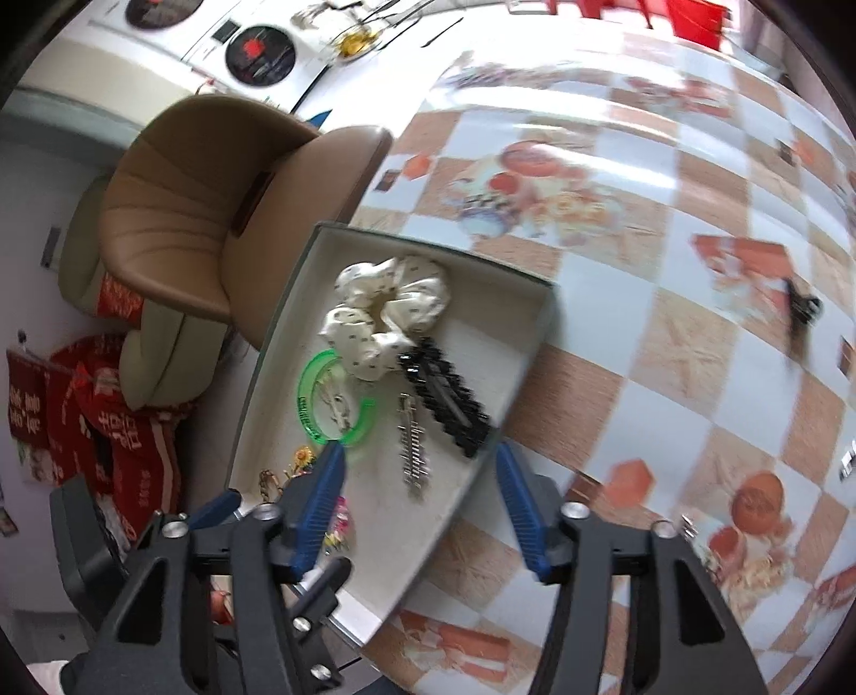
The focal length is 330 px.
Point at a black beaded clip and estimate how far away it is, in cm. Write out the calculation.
Location: (441, 389)
Edges: (411, 350), (482, 444)
Apparent size = √((482 - 411)² + (444 - 350)²) = 118 px
Physical size ≈ 7.4 cm
Distance = focal length × physical size / apparent size = 330 × 7.4 / 118 = 20.7 cm
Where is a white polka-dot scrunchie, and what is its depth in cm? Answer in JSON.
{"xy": [414, 278], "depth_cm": 22.5}
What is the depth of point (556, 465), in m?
0.181
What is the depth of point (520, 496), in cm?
8.6
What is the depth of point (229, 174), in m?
0.614
